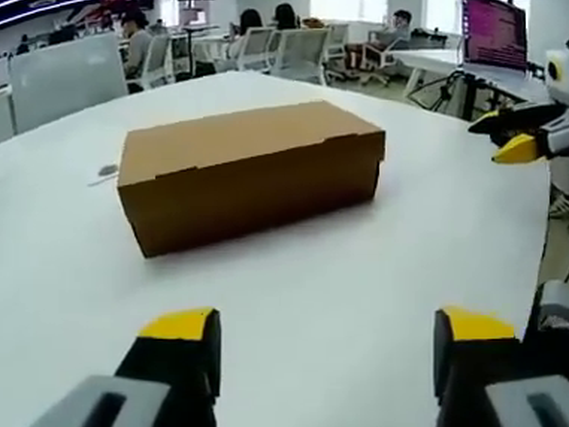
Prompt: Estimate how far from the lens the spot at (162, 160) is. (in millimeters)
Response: Close to 300 mm.

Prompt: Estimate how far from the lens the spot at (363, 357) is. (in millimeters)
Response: Close to 221 mm.

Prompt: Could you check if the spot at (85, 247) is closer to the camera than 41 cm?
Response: yes

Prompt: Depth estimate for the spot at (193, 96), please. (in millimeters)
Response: Depth: 869 mm.

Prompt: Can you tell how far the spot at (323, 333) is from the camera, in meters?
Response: 0.244 m.

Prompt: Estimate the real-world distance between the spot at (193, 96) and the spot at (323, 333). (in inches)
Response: Somewhere around 32.5 in.

